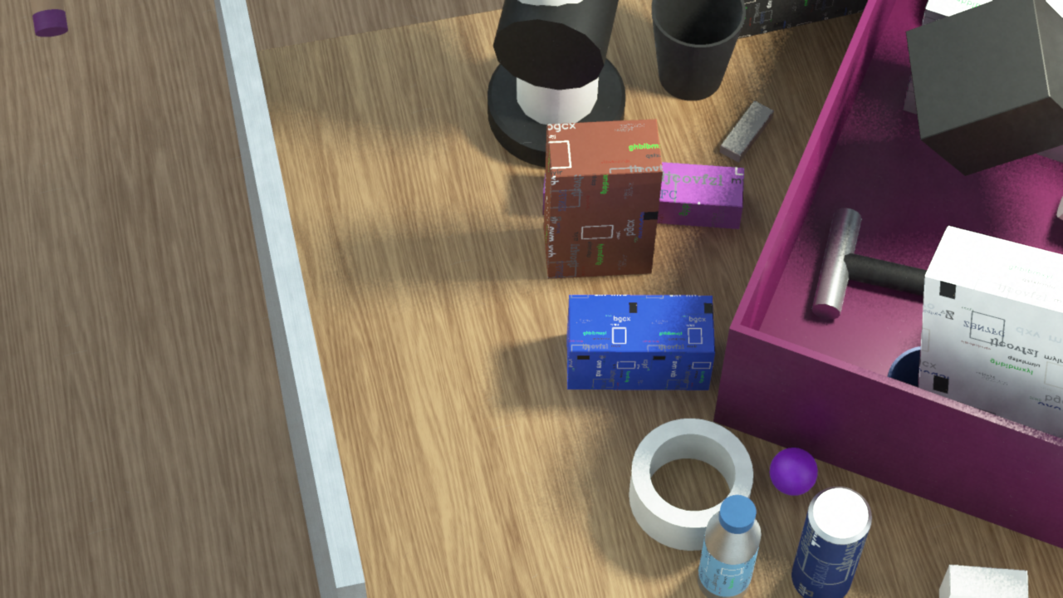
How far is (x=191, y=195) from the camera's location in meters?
3.142

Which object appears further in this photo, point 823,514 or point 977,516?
point 977,516

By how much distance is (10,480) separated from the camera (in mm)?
2915

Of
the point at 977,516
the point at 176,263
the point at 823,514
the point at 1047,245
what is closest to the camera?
the point at 823,514

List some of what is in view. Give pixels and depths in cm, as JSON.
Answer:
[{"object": "box", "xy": [639, 342], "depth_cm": 203.6}, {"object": "can", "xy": [831, 543], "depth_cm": 187.5}]

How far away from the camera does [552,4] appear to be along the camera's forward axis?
2.043 meters

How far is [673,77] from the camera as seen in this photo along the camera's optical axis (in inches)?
87.85

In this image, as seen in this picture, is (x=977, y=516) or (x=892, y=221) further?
(x=892, y=221)

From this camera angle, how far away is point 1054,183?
2.213 m

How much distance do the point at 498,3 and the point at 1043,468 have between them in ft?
5.225

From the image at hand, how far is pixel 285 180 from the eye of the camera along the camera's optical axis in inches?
86.90

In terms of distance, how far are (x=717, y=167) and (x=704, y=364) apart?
8.78 inches

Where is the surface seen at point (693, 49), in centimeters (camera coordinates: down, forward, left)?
(-23.9, 216.8, -15.5)

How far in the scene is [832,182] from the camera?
2.211 meters

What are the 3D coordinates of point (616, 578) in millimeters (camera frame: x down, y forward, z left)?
(246, 1996, -75)

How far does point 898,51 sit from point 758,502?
53.2 centimetres

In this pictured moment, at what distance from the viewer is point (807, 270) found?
2.158 m

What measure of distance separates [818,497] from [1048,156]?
0.528 meters
